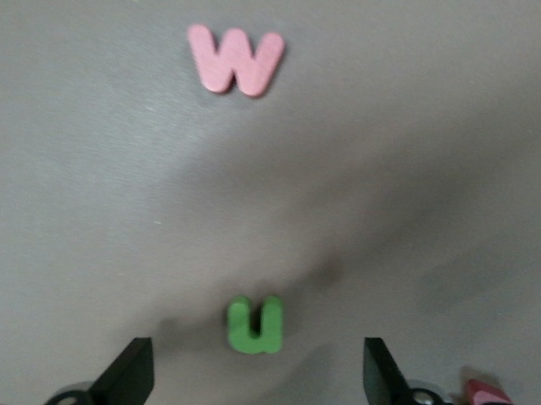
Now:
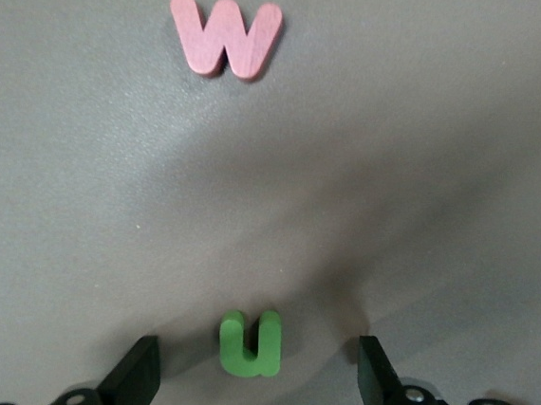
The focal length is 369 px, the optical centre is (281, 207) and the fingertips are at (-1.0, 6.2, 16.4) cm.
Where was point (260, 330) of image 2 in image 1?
[263, 312]
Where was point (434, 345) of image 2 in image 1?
[414, 326]
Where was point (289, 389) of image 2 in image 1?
[289, 364]
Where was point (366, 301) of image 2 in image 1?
[357, 287]
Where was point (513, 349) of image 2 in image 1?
[484, 330]
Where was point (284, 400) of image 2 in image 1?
[284, 375]
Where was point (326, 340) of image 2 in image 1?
[323, 321]
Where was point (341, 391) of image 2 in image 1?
[334, 367]
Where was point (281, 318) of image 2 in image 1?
[282, 302]
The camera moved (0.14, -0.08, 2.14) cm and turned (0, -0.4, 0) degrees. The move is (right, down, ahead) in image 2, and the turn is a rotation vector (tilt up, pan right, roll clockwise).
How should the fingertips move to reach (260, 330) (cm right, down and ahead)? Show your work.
In image 1: (263, 312)
Lens distortion: small
Without the rotation = (263, 312) rotated by (0, 0.4, 0) degrees = (266, 312)
Shift in y = 312 - 330 = -18 px
Pixels from centre = 312 - 207 = 105 px
Depth = (focal length * move down - pixels from centre * move ahead) / shift = (369 * (-0.08) - 105 * 2.14) / (-18) = (-29.52 - 224.7) / (-18) = -254.22 / (-18) = 14.1 cm
Right of the camera = (x - centre x) * depth / focal length = (260 - 281) * 14.1 / 369 = -0.8 cm
Down from the camera = (y - centre y) * depth / focal length = (330 - 207) * 14.1 / 369 = 4.7 cm
Offset = (right, down, depth) - fingertips = (-0.8, 4.7, 14.1) - (-1.0, 6.2, 16.4) = (0.2, -1.5, -2.3) cm
Would closing now pinch that exact spot? maybe
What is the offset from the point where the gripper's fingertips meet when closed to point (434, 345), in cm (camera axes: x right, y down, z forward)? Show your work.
In image 1: (414, 326)
Lens distortion: small
Without the rotation = (414, 326) rotated by (0, 0.4, 0) degrees = (417, 326)
Shift in y = 326 - 345 = -19 px
Pixels from centre = 326 - 207 = 119 px
Depth = (focal length * move down - pixels from centre * move ahead) / shift = (369 * (-0.08) - 119 * 2.14) / (-19) = (-29.52 - 254.66) / (-19) = -284.18 / (-19) = 15.0 cm
Right of the camera = (x - centre x) * depth / focal length = (434 - 281) * 15.0 / 369 = 6.2 cm
Down from the camera = (y - centre y) * depth / focal length = (345 - 207) * 15.0 / 369 = 5.6 cm
Offset = (right, down, depth) - fingertips = (6.2, 5.6, 15.0) - (-1.0, 6.2, 16.4) = (7.2, -0.6, -1.4) cm
Would closing now pinch that exact spot? no
